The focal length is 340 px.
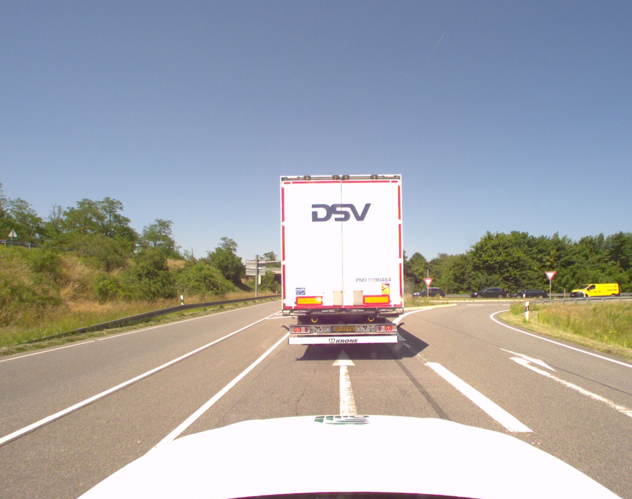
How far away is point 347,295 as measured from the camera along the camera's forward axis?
7.42 meters

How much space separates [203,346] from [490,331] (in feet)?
32.1

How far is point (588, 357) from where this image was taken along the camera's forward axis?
22.6 ft

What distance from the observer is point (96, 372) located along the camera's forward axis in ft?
21.9

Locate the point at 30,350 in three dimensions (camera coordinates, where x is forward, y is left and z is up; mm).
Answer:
(9336, 7669, -2744)

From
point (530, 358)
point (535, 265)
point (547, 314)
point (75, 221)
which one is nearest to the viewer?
point (530, 358)

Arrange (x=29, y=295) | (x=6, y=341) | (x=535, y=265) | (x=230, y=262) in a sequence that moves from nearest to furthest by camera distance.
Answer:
1. (x=6, y=341)
2. (x=29, y=295)
3. (x=535, y=265)
4. (x=230, y=262)

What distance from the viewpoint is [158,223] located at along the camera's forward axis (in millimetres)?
82595

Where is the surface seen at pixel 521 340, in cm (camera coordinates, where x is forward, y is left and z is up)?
(951, -625, -271)

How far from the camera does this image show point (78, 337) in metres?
11.2

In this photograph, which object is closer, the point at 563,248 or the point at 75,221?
the point at 563,248

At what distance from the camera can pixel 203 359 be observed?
753 centimetres

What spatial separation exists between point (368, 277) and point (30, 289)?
17.6m

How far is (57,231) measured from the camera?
5318 cm

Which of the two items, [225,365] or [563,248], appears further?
[563,248]

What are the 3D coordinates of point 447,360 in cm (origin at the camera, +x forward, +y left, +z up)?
(671, -280, -232)

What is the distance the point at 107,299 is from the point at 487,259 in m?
47.4

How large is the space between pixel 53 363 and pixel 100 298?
1763 centimetres

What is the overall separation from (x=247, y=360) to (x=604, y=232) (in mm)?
65047

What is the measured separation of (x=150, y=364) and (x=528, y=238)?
5769 centimetres

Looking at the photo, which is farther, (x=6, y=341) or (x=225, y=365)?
(x=6, y=341)

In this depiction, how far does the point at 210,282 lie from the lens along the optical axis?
118 ft

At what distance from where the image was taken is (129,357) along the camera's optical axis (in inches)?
315
